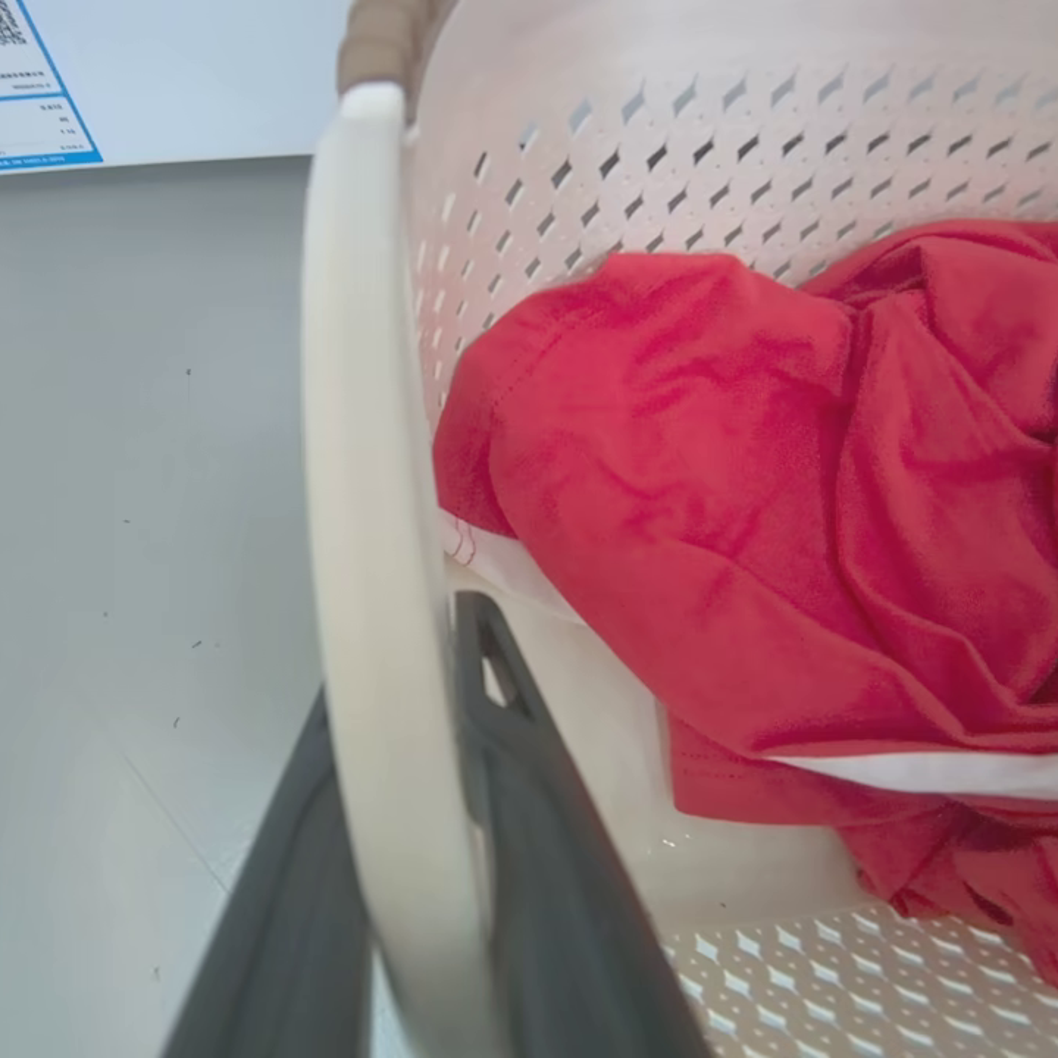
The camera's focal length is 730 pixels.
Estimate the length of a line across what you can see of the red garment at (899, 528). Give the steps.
Physical span: about 18.0 cm
Edges: (873, 247), (935, 913)
Apparent span = sqrt((935 - 873)^2 + (913 - 247)^2) = 669 px
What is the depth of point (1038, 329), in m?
0.178
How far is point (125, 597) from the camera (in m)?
0.216
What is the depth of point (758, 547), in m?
0.192
